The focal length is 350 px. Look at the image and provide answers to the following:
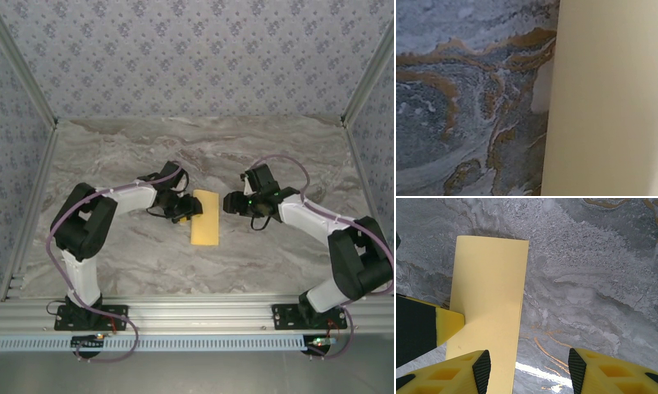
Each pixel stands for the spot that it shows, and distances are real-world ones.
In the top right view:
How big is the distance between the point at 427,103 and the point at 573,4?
0.122 ft

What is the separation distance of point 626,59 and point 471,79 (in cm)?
3.6

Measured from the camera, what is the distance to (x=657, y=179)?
0.10 meters

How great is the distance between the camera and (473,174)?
8.1 cm

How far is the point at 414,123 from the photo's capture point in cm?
7.1

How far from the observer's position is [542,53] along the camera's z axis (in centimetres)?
7.9

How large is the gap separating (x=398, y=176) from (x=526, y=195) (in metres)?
0.03

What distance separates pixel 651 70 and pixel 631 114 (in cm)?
1.2

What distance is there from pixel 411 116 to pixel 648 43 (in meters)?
0.06

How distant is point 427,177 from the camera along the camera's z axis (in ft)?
0.25

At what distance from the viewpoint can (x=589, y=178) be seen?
0.288 ft

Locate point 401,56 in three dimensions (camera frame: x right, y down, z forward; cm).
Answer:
(-2.3, -0.8, 6.6)

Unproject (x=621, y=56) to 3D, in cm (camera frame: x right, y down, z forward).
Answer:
(2.2, -1.0, 7.9)

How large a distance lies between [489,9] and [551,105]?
0.03 m

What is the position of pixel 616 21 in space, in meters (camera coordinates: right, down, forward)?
(0.020, -0.017, 0.076)

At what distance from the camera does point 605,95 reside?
0.08m

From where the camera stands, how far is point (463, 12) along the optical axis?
68mm

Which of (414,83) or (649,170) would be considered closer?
(414,83)

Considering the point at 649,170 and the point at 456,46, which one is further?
the point at 649,170

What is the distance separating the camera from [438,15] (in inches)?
2.60
